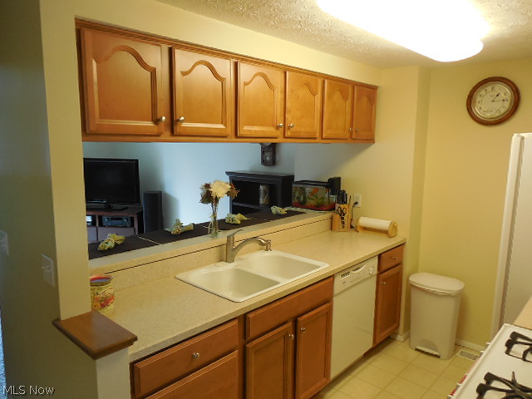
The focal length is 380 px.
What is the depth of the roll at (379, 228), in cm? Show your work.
Edge pixels: (357, 222), (397, 230)
Real span ~ 35.5 cm
Span in the image = sqrt((397 - 357)**2 + (230 - 222)**2) = 41 px
Depth = focal length * real span / span in the image = 380 * 35.5 / 41 = 329.0 cm
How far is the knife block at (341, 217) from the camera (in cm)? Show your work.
Edge pixels: (341, 204), (341, 231)
Real span ~ 25.4 cm
Span in the image = 231 - 204 = 27 px
Depth = focal length * real span / span in the image = 380 * 25.4 / 27 = 357.5 cm
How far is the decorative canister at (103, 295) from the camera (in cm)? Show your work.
Edge pixels: (100, 274), (103, 310)
Real span ~ 16.9 cm
Span in the image = sqrt((103 - 100)**2 + (310 - 274)**2) = 36 px
Depth = focal length * real span / span in the image = 380 * 16.9 / 36 = 178.4 cm
